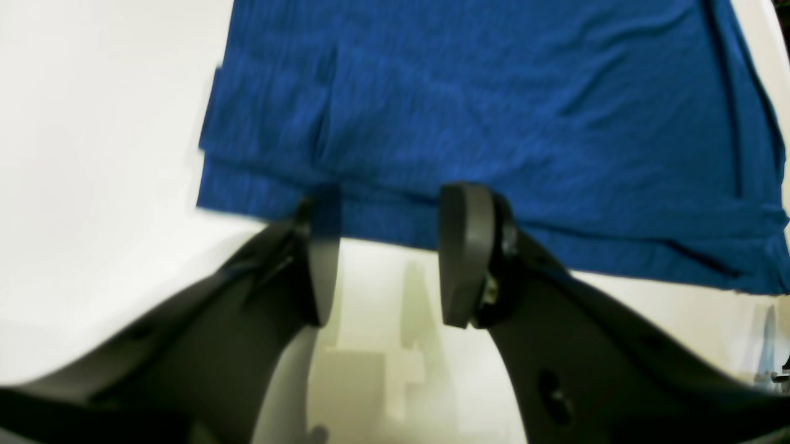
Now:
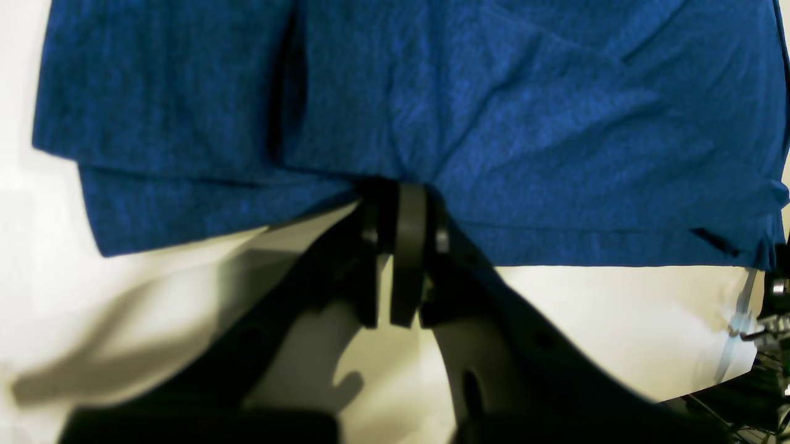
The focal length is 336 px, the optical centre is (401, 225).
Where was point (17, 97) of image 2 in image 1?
[163, 249]
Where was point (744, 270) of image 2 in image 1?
[759, 295]
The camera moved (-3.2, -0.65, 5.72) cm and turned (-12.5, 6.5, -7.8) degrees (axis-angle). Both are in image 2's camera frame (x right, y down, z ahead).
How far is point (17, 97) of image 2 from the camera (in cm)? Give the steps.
Match in image 1: (163, 249)
Lens distortion: too large to triangulate
Depth ≈ 7.2 cm
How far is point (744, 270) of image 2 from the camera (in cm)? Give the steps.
Match in image 1: (759, 295)
Lens distortion: too large to triangulate
Depth ≈ 35.8 cm
